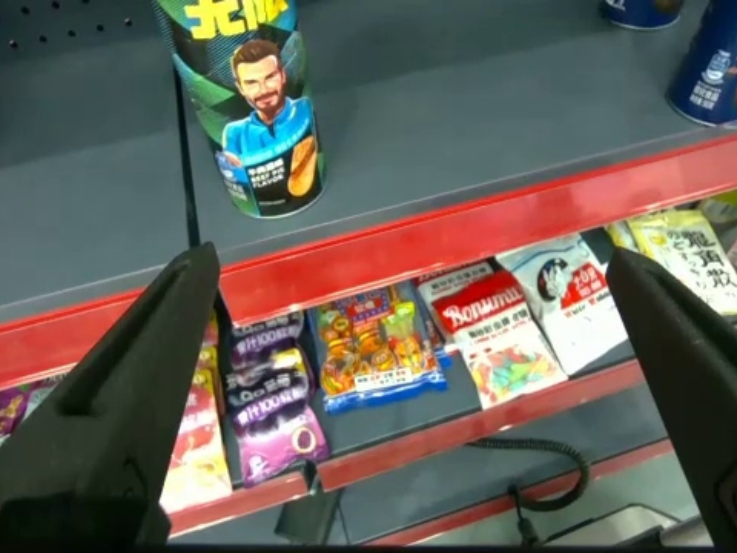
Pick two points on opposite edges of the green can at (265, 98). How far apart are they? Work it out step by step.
Physical size ≈ 6.1 cm
Edge pixels: (194, 113), (311, 90)
Apparent size = √((311 - 194)² + (113 - 90)²) = 119 px
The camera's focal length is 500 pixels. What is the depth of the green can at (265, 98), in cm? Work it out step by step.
Distance = focal length · physical size / apparent size = 500 · 6.1 / 119 = 25.6 cm
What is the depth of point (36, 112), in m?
0.392
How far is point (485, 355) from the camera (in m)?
0.668
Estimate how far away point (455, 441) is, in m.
0.670
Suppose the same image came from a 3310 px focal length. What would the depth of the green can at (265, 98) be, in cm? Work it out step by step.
Distance = focal length · physical size / apparent size = 3310 · 6.1 / 119 = 169.7 cm
